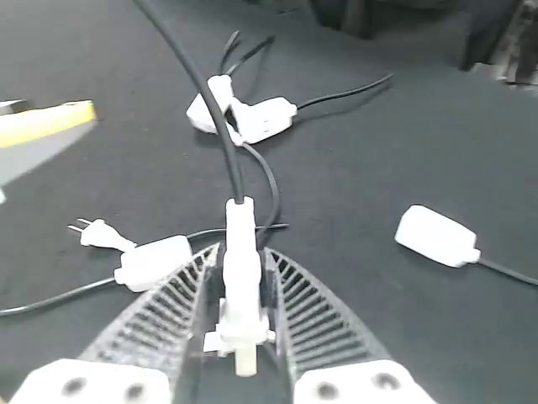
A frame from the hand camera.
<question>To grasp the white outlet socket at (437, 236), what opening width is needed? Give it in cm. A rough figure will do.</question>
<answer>3 centimeters</answer>
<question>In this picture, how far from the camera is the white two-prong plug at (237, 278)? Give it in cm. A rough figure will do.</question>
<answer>12 centimeters</answer>
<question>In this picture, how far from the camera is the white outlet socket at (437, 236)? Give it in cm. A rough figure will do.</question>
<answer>29 centimeters</answer>
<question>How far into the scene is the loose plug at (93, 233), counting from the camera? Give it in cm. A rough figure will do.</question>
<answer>30 centimeters</answer>
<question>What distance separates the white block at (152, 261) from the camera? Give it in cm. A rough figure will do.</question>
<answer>28 centimeters</answer>
